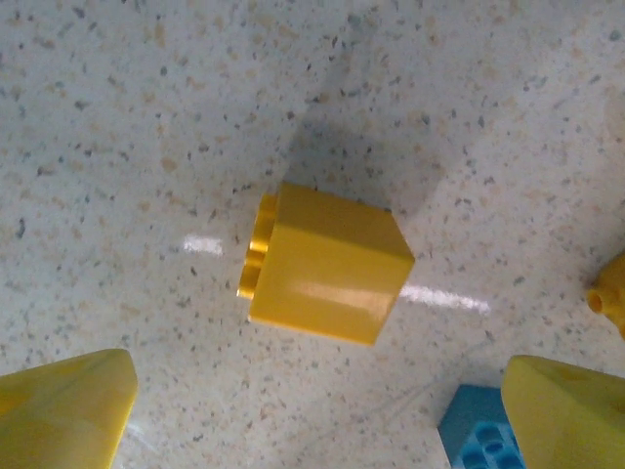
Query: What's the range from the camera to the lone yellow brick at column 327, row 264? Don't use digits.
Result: Four inches.
